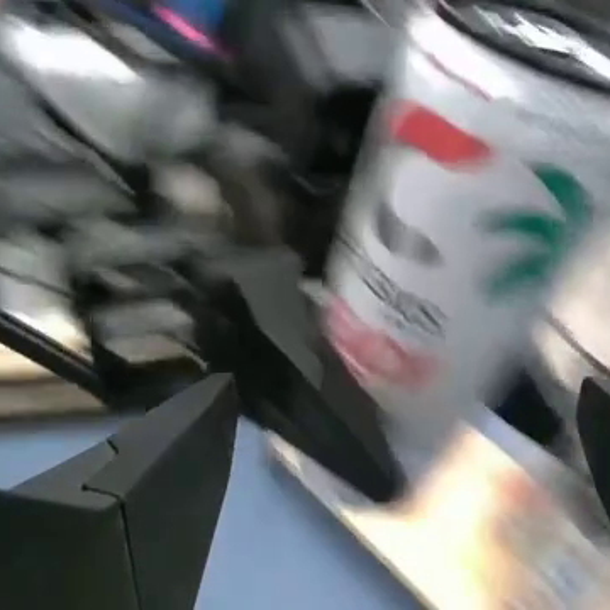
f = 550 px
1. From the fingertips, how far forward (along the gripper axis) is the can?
about 0.7 cm
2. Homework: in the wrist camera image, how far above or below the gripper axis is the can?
up by 5.2 cm
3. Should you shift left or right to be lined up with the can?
right
